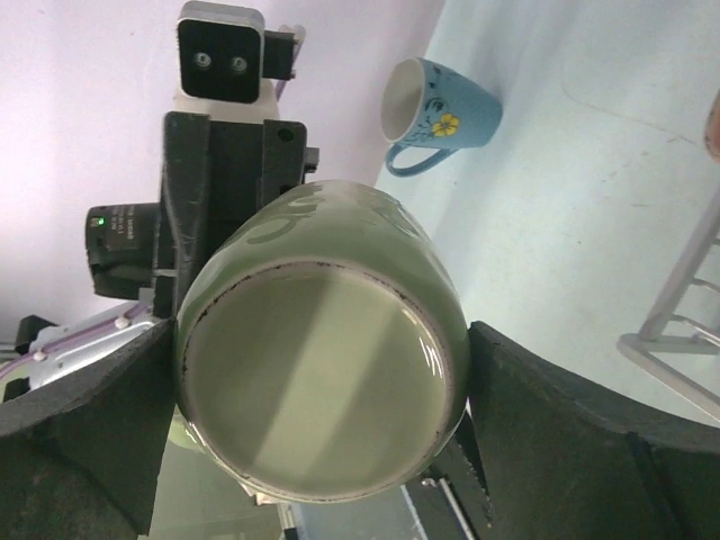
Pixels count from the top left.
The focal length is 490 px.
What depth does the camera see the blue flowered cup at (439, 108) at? Around 44.2 cm
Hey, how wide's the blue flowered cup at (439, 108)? Around 11.9 cm
